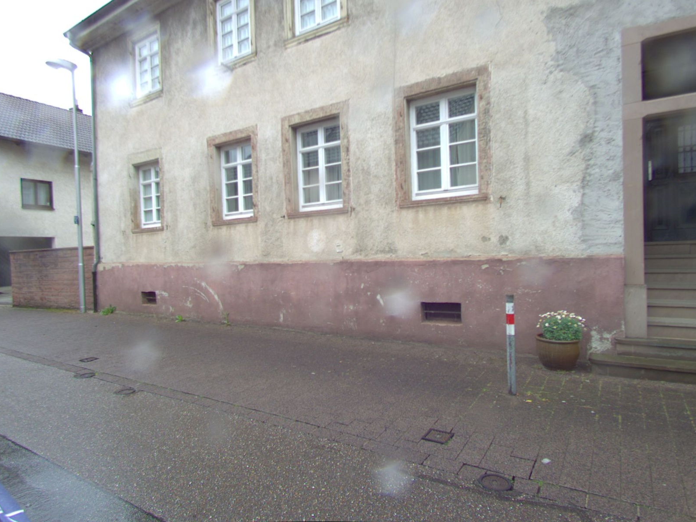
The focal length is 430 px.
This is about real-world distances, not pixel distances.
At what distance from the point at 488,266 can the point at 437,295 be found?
79cm

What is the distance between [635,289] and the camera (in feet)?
16.4

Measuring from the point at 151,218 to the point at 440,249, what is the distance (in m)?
7.21

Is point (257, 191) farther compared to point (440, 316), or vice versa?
point (257, 191)

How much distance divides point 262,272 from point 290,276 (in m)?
0.67

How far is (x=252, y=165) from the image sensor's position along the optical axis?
8.92m

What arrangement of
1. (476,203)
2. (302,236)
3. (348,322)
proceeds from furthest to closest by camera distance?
(302,236) > (348,322) > (476,203)

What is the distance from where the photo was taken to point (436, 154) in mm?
6780

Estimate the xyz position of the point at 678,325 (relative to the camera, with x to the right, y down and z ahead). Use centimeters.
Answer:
(360, 68, 496)

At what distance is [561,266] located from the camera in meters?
5.26

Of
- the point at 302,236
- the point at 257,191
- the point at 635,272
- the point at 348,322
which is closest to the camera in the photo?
the point at 635,272

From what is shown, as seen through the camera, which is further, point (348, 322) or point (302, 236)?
point (302, 236)

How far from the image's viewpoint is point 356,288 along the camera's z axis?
6.76m

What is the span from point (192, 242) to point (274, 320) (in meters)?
2.68

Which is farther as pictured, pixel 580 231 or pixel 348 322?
pixel 348 322

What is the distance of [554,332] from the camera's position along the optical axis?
16.3ft

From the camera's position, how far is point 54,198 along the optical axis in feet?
64.3

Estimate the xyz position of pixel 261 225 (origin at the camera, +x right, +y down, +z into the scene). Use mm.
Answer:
(-1579, -640, 7846)

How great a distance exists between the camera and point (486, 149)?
5.70 metres

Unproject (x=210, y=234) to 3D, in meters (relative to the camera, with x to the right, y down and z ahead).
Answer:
(-2.77, -0.52, 8.60)

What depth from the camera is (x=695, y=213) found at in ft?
20.2

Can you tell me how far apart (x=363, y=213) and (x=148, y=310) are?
19.6 ft

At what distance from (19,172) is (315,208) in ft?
58.8
